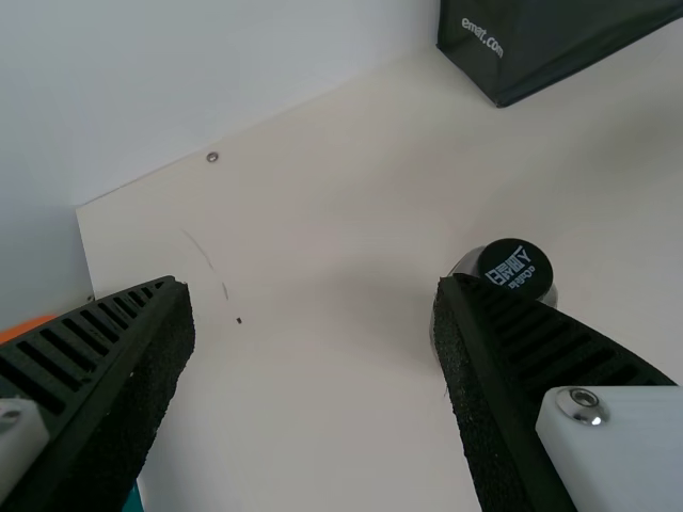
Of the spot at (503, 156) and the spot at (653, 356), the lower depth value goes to the spot at (653, 356).
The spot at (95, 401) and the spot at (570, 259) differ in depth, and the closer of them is the spot at (95, 401).
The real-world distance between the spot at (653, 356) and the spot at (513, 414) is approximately 35.8 centimeters.
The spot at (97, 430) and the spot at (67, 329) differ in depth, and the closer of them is the spot at (97, 430).
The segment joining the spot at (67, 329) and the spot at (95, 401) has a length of 2.4 centimeters.
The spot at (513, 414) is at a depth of 7.2 centimeters.
